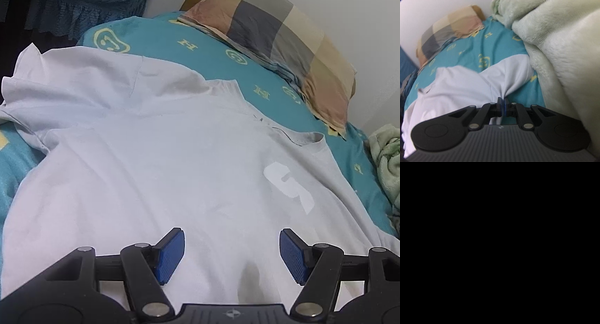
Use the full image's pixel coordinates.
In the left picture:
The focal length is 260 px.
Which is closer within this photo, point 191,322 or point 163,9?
point 191,322

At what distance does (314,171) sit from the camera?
391mm

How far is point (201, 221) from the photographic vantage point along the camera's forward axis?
0.212 metres

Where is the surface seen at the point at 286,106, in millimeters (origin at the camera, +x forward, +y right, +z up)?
(606, 208, 138)

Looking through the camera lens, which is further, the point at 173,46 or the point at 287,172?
the point at 173,46

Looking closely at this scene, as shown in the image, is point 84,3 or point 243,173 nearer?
point 243,173

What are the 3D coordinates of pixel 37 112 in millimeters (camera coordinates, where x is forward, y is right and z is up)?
(203, -151, 45)

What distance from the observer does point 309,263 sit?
98mm

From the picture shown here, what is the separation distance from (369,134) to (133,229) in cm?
139.1

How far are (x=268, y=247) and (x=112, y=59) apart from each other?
278 millimetres

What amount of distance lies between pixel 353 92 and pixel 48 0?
121.9 cm

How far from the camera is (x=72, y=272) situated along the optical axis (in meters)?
0.082

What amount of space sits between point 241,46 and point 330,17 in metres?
0.550

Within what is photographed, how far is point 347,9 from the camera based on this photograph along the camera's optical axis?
0.882m

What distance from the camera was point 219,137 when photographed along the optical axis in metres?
0.329

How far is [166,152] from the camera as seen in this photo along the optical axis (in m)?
0.255

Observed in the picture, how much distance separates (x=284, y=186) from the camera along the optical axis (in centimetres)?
31.7

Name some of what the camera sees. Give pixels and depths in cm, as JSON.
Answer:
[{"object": "checked pillow", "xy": [276, 33], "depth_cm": 79.0}, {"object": "white T-shirt", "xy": [175, 180], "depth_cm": 23.2}]
